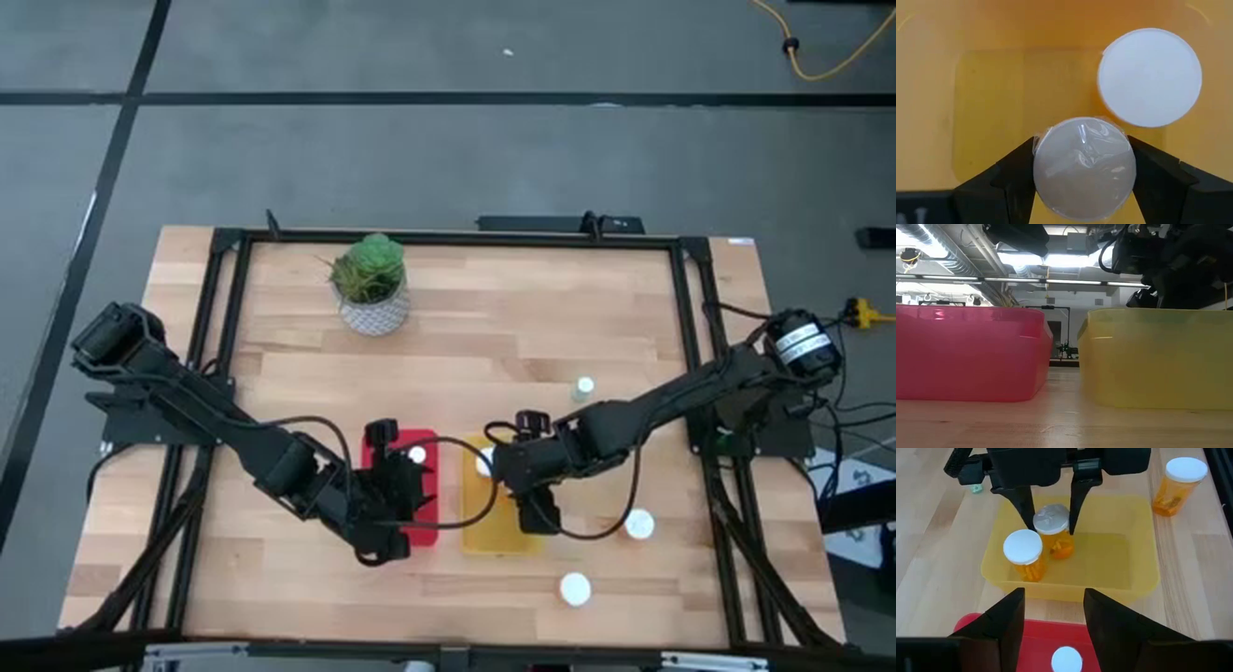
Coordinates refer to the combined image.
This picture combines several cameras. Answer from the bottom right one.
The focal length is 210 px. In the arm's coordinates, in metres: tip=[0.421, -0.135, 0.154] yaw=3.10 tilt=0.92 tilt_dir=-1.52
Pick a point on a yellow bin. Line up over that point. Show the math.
Yellow bin: at (1136, 569)
Where the gripper would land: (1060, 653)
Error right in the picture: about 0.103 m
Error up in the picture: about 0.095 m
Picture right, in the arm's axes = (cos(yaw), sin(yaw)) = (cos(3.10), sin(3.10)) = (-0.999, 0.042)
Picture up, in the arm's axes = (-sin(yaw), cos(yaw)) = (-0.042, -0.999)
Move = error right * picture right + error up * picture up = 0.103 * (-0.999, 0.042) + 0.095 * (-0.042, -0.999) = (-0.107, -0.091) m
Target = tip + move = (0.421, -0.135) + (-0.107, -0.091) = (0.314, -0.226) m
Length of the move = sqrt((-0.107)^2 + (-0.091)^2) = 0.140 m
Already lined up (within 0.02 m)? 0.140 >= 0.02, so no
